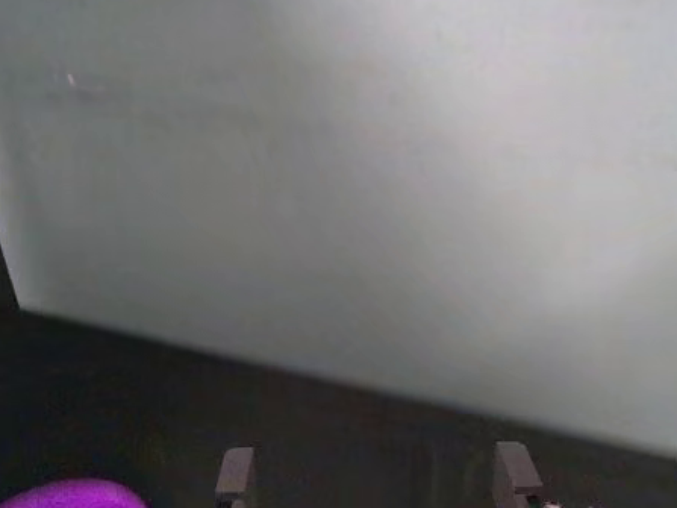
(1) Need the closer of point x=577, y=478 and point x=24, y=200 to the camera.
1. point x=577, y=478
2. point x=24, y=200
Solution: 1. point x=577, y=478
(2) Distance of point x=40, y=250 relative to point x=459, y=434?
1. 0.446 metres
2. 0.777 metres
3. 1.353 metres
Solution: 2. 0.777 metres
(3) Measure point x=50, y=68 to point x=449, y=167, straight line.
1. 0.269 metres
2. 0.813 metres
3. 0.563 metres
4. 0.389 metres
Solution: 3. 0.563 metres
(4) Quick one: depth of point x=449, y=167?
1. 0.671 metres
2. 1.064 metres
Solution: 1. 0.671 metres
(5) what is distance of point x=50, y=68 to the camera
1. 0.811 metres
2. 1.746 metres
Solution: 1. 0.811 metres
